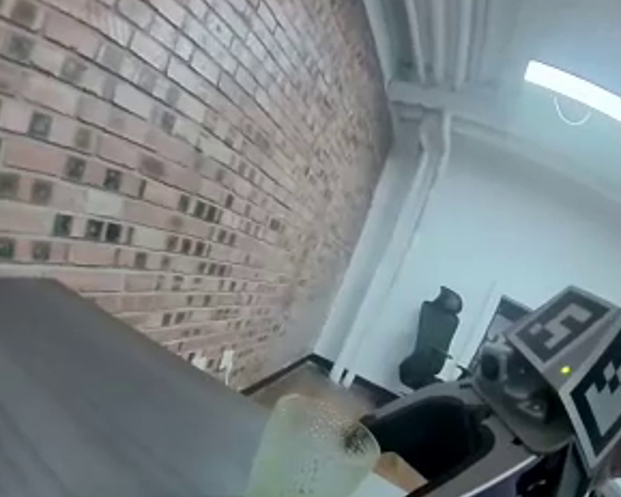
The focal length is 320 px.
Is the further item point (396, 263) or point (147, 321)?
point (396, 263)

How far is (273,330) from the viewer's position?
1.98 meters

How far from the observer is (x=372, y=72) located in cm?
220.5

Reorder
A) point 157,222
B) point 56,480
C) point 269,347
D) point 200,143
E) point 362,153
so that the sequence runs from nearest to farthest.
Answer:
point 56,480, point 157,222, point 200,143, point 269,347, point 362,153

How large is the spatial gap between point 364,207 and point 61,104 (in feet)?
9.03

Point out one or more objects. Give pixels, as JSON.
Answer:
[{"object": "cup", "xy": [304, 465]}]

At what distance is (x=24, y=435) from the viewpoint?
151 millimetres

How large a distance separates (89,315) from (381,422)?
0.46 metres

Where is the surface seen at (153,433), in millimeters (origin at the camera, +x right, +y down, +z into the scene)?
(-135, 163, 233)

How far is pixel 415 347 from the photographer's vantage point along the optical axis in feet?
8.91

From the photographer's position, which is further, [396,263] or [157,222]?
[396,263]

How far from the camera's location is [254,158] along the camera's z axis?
119.3cm

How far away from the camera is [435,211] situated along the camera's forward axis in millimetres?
3080

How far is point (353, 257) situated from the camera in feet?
10.98

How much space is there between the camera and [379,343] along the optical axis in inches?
119.90

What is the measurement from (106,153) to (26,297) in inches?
14.36

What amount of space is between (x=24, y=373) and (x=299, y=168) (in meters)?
1.47

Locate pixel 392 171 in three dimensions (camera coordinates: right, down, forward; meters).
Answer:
(0.787, -0.747, 3.368)
